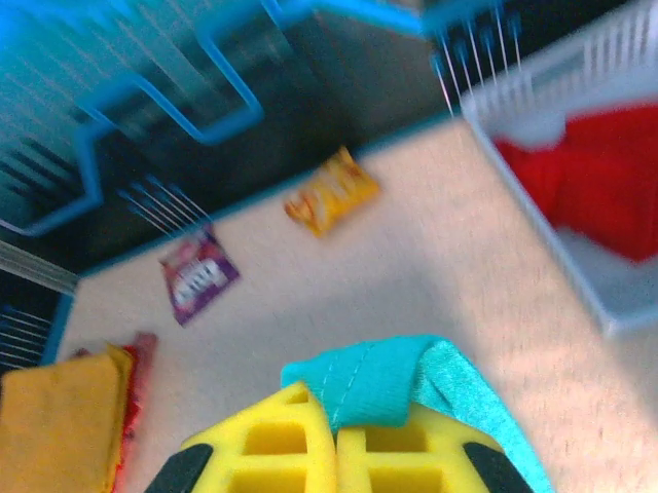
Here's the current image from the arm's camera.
1. To slide the orange slab at (51, 421) to the horizontal centre of the photo, which way should it move, right or left?
Right.
2. A bar sliding in from the left side of the image would reach which one last, the orange slab at (51, 421) or the purple snack packet at (196, 275)?
The purple snack packet.
